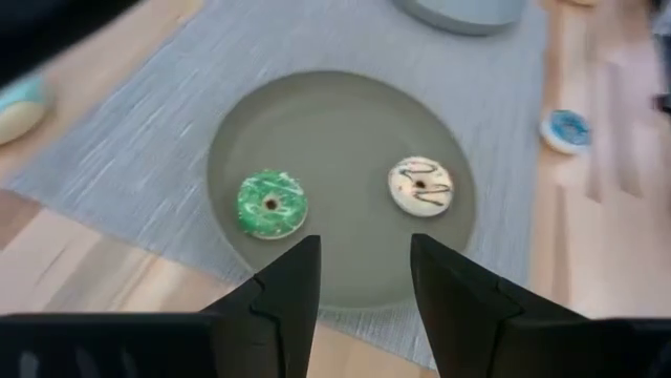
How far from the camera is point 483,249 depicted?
0.267 metres

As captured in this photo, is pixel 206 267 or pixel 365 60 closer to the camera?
pixel 206 267

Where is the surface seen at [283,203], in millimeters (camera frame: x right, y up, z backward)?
(-37, -7, -230)

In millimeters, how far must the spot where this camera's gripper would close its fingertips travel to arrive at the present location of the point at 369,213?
147

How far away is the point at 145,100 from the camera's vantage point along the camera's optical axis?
0.273 meters

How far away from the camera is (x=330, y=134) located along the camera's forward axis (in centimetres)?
28.5

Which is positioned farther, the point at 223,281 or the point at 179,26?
the point at 179,26

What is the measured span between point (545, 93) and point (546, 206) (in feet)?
0.503

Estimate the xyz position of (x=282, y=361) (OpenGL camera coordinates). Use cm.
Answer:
(-1.0, -3.1, -6.2)

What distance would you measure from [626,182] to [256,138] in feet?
1.181

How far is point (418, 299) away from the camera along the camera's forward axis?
0.319 feet

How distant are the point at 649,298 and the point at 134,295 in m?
0.386

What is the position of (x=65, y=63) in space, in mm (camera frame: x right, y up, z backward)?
(-223, 106, -275)

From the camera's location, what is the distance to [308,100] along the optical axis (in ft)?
0.958

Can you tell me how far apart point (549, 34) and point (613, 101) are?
0.120 metres

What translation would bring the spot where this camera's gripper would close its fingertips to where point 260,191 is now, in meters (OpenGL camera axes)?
(-0.062, 0.020, -0.120)

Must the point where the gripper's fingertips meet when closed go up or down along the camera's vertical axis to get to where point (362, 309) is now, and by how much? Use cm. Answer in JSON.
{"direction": "down", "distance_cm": 5.1}

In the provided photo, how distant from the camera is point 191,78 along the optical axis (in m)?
0.293

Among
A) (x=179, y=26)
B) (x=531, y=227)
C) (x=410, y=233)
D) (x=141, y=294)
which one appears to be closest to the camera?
(x=141, y=294)

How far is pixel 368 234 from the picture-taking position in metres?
0.247

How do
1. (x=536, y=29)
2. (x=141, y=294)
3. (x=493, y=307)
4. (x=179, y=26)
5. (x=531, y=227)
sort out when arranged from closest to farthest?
(x=493, y=307) < (x=141, y=294) < (x=531, y=227) < (x=179, y=26) < (x=536, y=29)

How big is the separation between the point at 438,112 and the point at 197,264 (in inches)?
9.91

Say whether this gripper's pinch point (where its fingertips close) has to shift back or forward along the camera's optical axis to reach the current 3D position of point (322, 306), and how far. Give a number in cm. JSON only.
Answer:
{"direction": "forward", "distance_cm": 9.5}

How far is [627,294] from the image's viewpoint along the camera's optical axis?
272mm

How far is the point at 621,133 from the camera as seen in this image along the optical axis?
371mm

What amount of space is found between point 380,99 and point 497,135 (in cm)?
12.5

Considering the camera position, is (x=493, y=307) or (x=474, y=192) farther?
(x=474, y=192)
